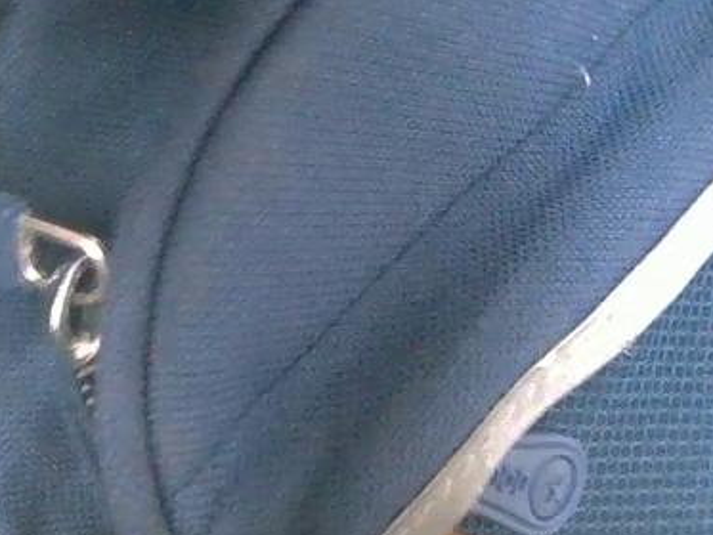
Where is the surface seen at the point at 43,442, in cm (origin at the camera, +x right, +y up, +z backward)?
(-3.5, -2.0, -8.1)

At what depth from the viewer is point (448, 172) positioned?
84 millimetres

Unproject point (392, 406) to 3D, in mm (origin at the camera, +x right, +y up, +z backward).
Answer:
(4, -14, -77)

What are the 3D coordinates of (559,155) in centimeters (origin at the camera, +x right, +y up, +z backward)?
(2.3, 1.3, -8.7)

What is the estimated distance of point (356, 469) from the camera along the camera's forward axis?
0.07 m

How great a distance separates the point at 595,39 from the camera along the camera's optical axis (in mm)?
89

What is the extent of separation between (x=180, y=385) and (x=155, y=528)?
0.01m

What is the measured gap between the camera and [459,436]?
75 mm

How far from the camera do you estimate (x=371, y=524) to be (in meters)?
0.07

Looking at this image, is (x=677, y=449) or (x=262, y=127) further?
(x=677, y=449)

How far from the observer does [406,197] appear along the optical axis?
8.2cm

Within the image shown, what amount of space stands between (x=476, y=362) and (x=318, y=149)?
2.7 cm

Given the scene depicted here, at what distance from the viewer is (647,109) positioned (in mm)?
88

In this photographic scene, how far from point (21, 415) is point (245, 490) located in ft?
0.10

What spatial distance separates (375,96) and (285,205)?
0.61 inches

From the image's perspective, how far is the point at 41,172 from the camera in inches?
3.27

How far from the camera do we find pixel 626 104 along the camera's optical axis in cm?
8.9

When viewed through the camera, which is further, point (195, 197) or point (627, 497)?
point (627, 497)

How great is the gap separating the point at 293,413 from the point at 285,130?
0.03 meters

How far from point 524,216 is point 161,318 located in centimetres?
4.1
